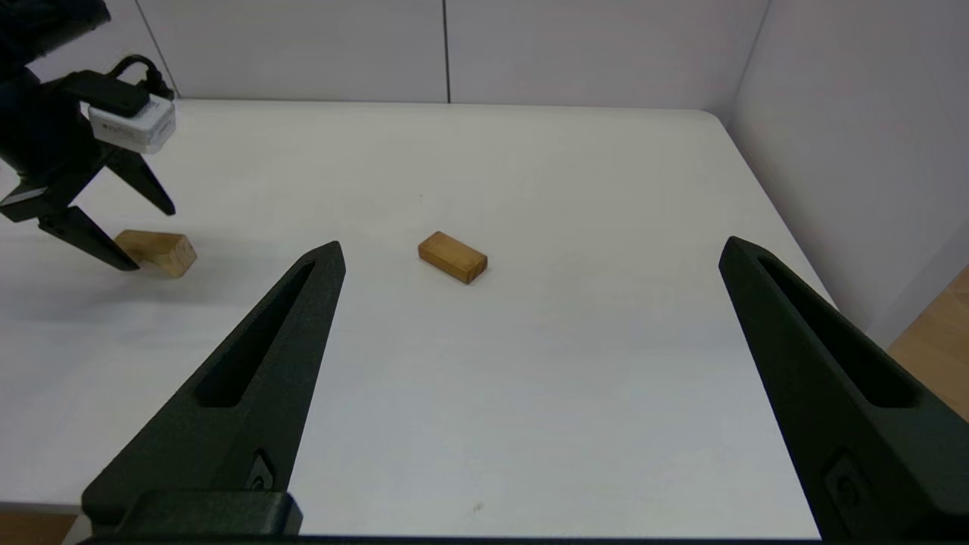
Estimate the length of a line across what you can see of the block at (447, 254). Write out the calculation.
Physical span ≈ 6.1 cm
Edges: (423, 241), (481, 272)
Span in the image = √((481 − 423)² + (272 − 241)²) = 66 px
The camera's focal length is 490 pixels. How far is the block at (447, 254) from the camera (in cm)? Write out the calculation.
Distance = focal length × physical span / span in the image = 490 × 6.1 / 66 = 45.3 cm
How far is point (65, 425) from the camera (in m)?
0.325
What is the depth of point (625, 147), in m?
0.617
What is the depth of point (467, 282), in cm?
42.8
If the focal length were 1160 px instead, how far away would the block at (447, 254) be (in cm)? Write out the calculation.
Distance = focal length × physical span / span in the image = 1160 × 6.1 / 66 = 107.2 cm
